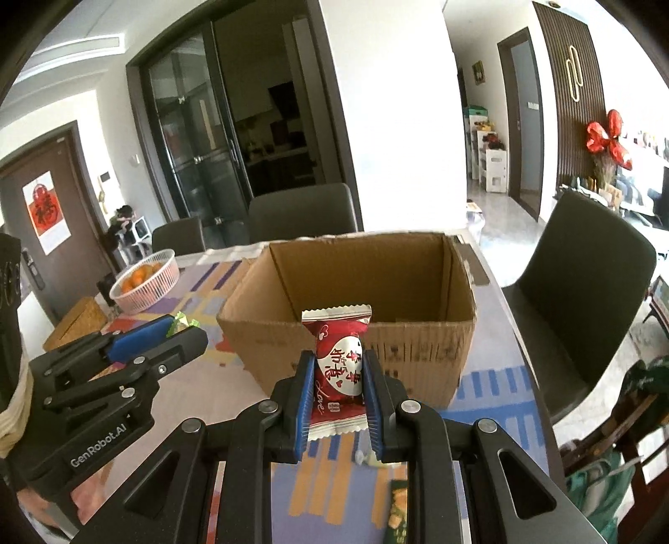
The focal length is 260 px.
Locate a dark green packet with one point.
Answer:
[396,511]

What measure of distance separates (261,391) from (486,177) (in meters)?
3.58

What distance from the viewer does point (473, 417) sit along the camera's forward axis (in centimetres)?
24.0

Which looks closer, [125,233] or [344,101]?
[344,101]

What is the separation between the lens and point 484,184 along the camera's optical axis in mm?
2932

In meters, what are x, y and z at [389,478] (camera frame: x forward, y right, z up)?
(0.209, 0.052, -0.195)

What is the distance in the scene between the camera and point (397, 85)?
0.95 meters

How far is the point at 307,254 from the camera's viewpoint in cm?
33.3

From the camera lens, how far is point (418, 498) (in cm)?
4.1

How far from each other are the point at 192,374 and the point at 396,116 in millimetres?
1323

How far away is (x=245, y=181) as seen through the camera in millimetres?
1529

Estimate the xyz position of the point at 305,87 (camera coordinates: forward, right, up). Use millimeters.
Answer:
(1216, -202, 1224)

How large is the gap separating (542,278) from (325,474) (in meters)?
0.73

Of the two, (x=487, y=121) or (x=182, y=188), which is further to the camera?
(x=487, y=121)

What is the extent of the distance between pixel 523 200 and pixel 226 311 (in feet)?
11.56

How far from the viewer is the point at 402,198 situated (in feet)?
4.33

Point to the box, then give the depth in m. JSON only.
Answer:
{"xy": [411, 349], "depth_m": 0.193}

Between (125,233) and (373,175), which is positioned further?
(125,233)

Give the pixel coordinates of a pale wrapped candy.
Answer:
(371, 458)

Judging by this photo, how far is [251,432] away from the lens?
0.06m
